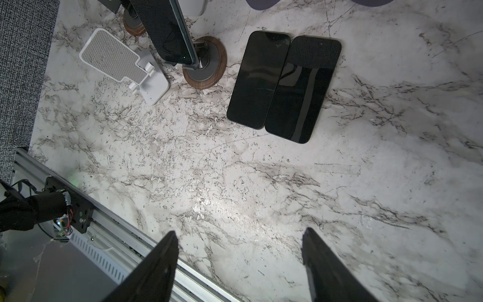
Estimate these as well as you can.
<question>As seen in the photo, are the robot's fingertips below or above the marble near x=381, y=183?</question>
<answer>In the photo, the robot's fingertips are below the marble near x=381, y=183.</answer>
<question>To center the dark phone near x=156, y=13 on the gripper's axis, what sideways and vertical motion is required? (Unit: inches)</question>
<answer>Move the gripper 3.8 in left and 5.2 in up.</answer>
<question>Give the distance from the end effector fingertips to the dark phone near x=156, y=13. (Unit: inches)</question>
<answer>Around 10.4 in to the dark phone near x=156, y=13.</answer>
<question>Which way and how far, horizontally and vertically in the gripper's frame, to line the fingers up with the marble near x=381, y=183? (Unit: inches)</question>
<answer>Aligning the claw with the marble near x=381, y=183 in the gripper's own frame takes 7.8 in right and 2.2 in down.</answer>
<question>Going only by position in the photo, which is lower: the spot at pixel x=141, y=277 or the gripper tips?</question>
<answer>In the photo, the spot at pixel x=141, y=277 appears lower than the gripper tips.</answer>
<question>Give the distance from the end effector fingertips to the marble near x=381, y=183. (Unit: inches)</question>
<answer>Around 9.2 in to the marble near x=381, y=183.</answer>
